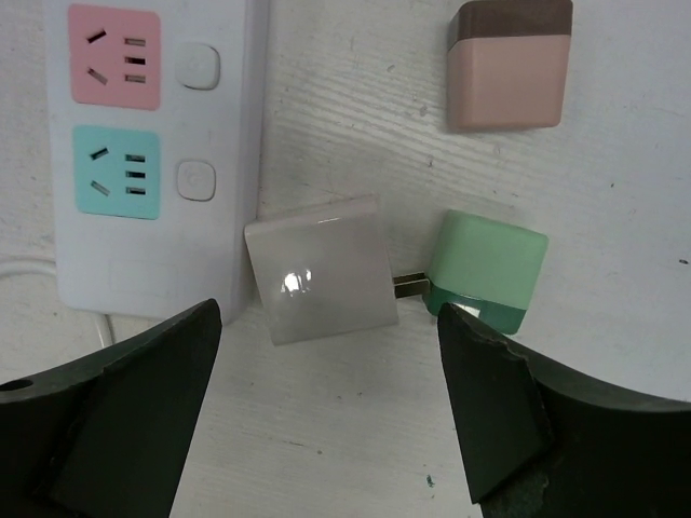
Input: What's the distance between the gripper's fingertips and the pale square plug? Reply in plain English.
Output: Roughly 3 centimeters.
Input: How far forward along the tool axis does the white power strip sit relative to the gripper's fingertips? Reply in plain English.
Output: About 6 centimeters.
Input: How far do I need to slide sideways to line up with the green cube charger at (486, 271)? Reply in plain English.
Output: It comes to 6 centimeters right.
Input: i need the depth for the pink cube charger at (510, 64)
Reply in plain English.
Output: The depth is 15 centimeters.
